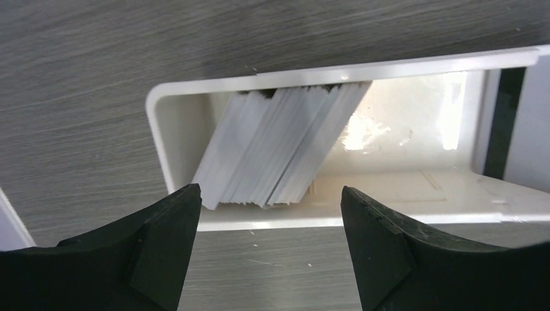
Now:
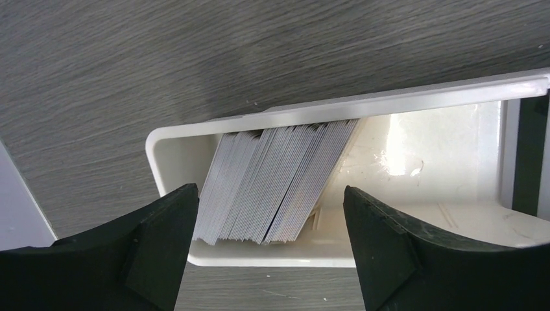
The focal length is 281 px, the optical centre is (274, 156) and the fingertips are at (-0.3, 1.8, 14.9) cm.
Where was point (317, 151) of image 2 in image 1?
[329, 113]
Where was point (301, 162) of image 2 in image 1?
[312, 123]
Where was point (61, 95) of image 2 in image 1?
[26, 48]
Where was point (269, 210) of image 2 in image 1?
[275, 173]
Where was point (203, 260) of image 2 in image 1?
[202, 225]
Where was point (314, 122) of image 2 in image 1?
[330, 82]
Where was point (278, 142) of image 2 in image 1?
[291, 102]
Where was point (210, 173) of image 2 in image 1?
[216, 133]
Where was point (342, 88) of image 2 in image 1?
[342, 57]
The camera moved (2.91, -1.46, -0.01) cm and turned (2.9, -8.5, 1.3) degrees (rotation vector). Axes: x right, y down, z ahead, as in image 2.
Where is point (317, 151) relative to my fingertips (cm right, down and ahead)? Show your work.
In image 1: (329, 113)
Lens distortion: small
Corrected for the turn = (329, 113) rotated by (-2.9, 8.5, -1.3) degrees = (373, 124)
Parallax in x = 373 - 317 = 56 px
Pixels from centre = 373 - 274 = 99 px
Depth = (focal length × move right - pixels from centre × move ahead) / parallax = (281 × 2.91 - 99 × (-0.01)) / 56 = (817.71 - (-0.99)) / 56 = 818.7 / 56 = 14.6 cm
Right of the camera = (x - centre x) × depth / focal length = (317 - 274) × 14.6 / 281 = 2.2 cm
Down from the camera = (y - centre y) × depth / focal length = (151 - 156) × 14.6 / 281 = -0.3 cm
Offset = (right, down, depth) - fingertips = (2.2, -0.3, 14.6) - (-0.3, 1.8, 14.9) = (2.5, -2.1, -0.3) cm
Between the fingers? maybe
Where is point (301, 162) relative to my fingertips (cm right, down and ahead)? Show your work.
In image 1: (312, 123)
Lens distortion: small
Corrected for the turn = (312, 123) rotated by (-2.9, 8.5, -1.3) degrees = (355, 135)
Parallax in x = 355 - 301 = 54 px
Pixels from centre = 355 - 274 = 81 px
Depth = (focal length × move right - pixels from centre × move ahead) / parallax = (281 × 2.91 - 81 × (-0.01)) / 54 = (817.71 - (-0.81)) / 54 = 818.52 / 54 = 15.2 cm
Right of the camera = (x - centre x) × depth / focal length = (301 - 274) × 15.2 / 281 = 1.5 cm
Down from the camera = (y - centre y) × depth / focal length = (162 - 156) × 15.2 / 281 = 0.3 cm
Offset = (right, down, depth) - fingertips = (1.5, 0.3, 15.2) - (-0.3, 1.8, 14.9) = (1.8, -1.5, 0.3) cm
Between the fingers? maybe
